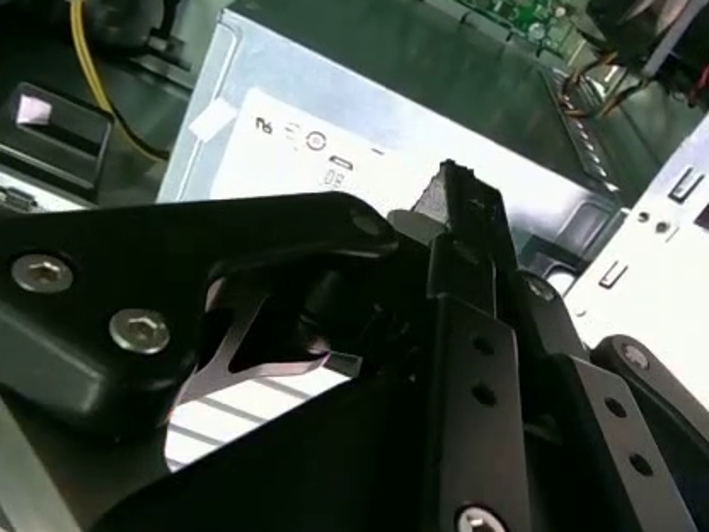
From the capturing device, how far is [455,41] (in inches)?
11.68

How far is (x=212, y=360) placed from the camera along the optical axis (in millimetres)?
100

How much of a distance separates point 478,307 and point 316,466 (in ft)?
0.14

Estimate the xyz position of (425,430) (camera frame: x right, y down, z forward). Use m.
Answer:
(0.008, 0.019, 0.077)

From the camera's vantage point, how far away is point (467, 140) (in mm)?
212

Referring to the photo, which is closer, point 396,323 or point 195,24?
point 396,323

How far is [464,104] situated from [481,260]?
11.9 centimetres

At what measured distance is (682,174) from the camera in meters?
0.20

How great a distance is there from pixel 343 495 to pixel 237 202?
5.2 centimetres

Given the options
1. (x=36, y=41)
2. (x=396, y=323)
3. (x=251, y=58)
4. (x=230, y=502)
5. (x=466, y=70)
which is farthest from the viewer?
(x=36, y=41)

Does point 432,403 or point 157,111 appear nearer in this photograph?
point 432,403

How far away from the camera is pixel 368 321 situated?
115 mm

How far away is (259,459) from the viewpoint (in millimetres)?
73

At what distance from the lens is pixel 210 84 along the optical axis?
21.2 cm

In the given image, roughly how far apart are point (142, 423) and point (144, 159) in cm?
24.0

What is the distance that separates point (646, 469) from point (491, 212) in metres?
0.07

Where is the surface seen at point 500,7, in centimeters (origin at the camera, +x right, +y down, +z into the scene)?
(7.1, -12.6, 32.1)

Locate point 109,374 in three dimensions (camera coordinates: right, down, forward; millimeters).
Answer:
(-25, 11, 73)

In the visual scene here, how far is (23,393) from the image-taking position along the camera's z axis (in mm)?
77

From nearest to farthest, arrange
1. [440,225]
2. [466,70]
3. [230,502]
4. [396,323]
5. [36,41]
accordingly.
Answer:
1. [230,502]
2. [396,323]
3. [440,225]
4. [466,70]
5. [36,41]

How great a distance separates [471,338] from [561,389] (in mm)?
16

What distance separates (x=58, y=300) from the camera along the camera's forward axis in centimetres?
7.8

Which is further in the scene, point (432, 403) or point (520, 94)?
point (520, 94)
